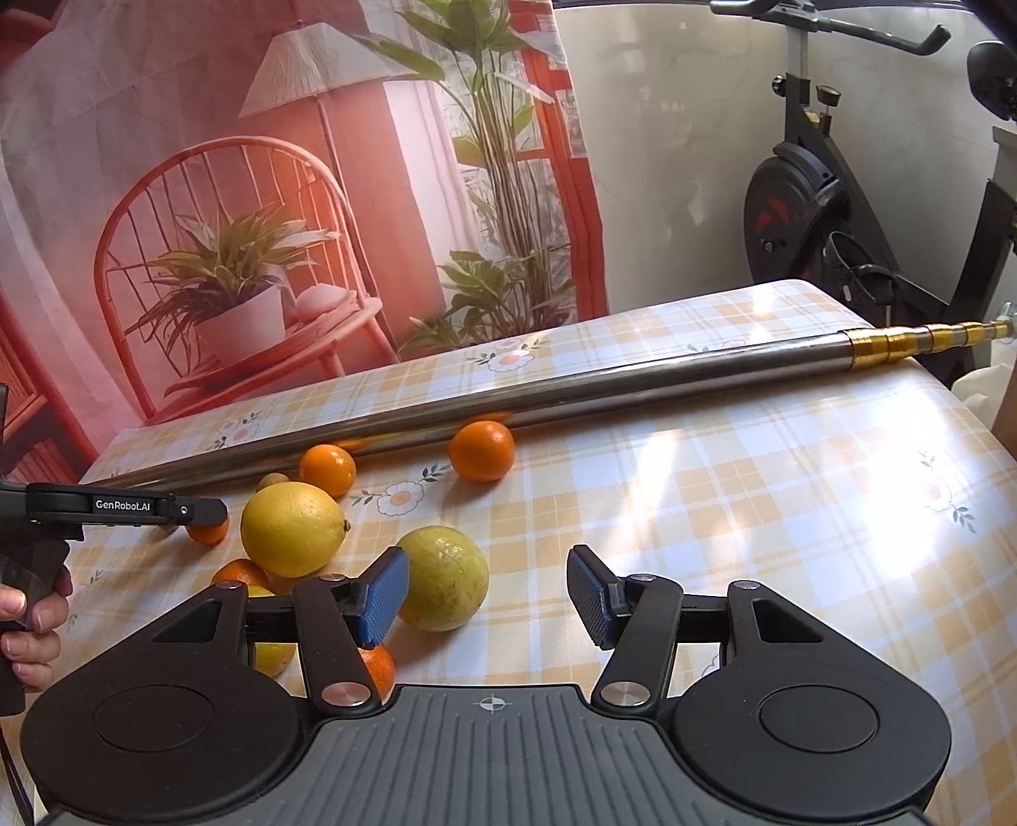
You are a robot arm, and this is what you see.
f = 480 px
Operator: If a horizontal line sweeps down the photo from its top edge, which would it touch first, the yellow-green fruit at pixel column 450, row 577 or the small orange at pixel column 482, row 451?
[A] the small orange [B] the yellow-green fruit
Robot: A
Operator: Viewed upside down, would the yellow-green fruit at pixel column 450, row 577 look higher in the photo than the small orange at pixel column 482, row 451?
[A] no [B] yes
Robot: B
